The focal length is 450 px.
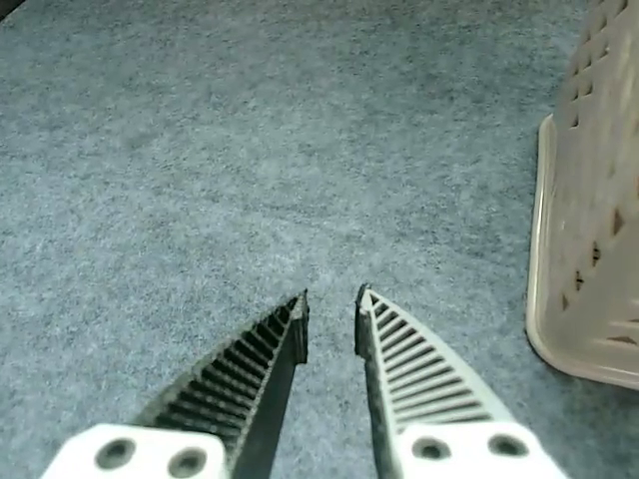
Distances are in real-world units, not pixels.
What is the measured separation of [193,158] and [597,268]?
22.4cm

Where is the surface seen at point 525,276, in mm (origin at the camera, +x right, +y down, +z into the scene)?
(91, 16, 200)

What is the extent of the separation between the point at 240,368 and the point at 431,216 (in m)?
0.150

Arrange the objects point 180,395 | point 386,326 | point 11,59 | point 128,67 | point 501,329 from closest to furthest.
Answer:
point 180,395, point 386,326, point 501,329, point 128,67, point 11,59

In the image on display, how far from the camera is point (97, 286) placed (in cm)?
23.5

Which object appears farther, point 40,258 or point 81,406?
point 40,258

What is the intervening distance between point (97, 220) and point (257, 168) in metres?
0.097

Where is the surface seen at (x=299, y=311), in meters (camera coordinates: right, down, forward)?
(-0.006, 0.020, 0.128)

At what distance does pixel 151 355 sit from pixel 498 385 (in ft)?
0.494

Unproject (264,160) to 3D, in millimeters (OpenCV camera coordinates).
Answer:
(-33, -47, 267)

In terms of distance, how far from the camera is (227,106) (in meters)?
0.300

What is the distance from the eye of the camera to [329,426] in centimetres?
17.8

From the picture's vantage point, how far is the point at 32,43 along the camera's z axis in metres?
0.393

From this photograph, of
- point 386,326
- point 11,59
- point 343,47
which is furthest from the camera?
point 11,59

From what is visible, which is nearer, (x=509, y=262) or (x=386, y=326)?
(x=386, y=326)

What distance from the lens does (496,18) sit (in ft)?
1.000

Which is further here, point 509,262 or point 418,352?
point 509,262

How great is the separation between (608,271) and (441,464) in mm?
84

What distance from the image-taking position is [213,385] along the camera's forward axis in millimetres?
94

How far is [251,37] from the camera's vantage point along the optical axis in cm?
34.1

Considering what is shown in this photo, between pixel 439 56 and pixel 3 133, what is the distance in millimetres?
310

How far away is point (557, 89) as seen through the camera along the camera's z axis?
0.849 feet

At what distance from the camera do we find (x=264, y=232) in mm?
237
